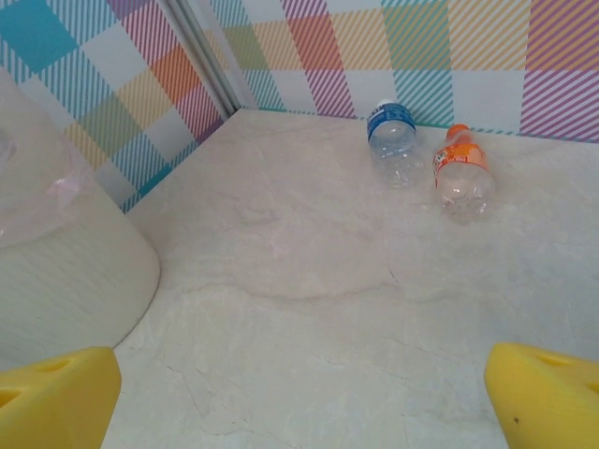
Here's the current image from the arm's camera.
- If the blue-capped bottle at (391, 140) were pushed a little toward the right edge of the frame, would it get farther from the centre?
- yes
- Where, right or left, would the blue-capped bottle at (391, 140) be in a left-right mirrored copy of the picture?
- left
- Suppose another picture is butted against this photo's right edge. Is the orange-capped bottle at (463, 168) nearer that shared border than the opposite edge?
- yes
